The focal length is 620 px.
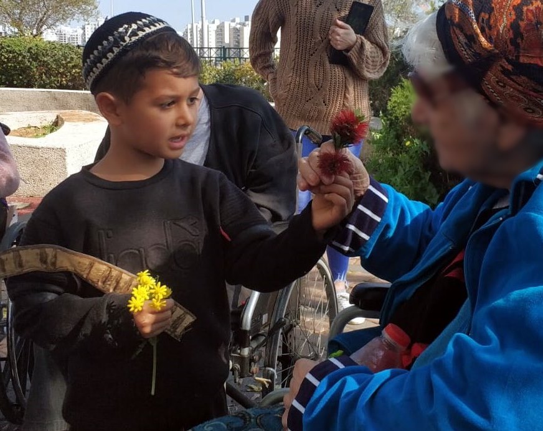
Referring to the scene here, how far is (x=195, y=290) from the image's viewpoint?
5.13 feet

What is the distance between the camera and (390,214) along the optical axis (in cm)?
173

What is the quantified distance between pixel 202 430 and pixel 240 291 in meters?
0.91

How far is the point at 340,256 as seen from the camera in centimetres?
368

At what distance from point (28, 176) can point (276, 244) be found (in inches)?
224

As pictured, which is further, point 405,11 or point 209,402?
point 405,11

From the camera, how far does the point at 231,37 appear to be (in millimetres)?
37281

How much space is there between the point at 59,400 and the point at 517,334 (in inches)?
53.0

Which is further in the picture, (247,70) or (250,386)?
(247,70)

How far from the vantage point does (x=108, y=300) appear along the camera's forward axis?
4.72ft

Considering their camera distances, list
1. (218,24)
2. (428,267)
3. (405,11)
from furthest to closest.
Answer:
(218,24), (405,11), (428,267)

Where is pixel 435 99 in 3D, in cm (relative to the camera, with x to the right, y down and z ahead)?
(24, -17, 93)

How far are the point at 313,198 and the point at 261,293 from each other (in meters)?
0.77

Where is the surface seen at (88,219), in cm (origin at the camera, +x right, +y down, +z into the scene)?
(-43, 1, 147)

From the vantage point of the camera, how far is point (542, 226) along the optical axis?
3.01 feet

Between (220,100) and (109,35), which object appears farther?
(220,100)

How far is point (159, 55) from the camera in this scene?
144 centimetres

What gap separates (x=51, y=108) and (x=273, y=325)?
9.97m

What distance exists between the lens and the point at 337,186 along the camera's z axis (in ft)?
4.74

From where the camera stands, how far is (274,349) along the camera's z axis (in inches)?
96.6

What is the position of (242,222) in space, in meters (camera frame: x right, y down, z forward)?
(-0.07, 0.02, 1.61)

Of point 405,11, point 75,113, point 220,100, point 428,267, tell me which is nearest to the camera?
point 428,267

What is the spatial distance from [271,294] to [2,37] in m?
13.3
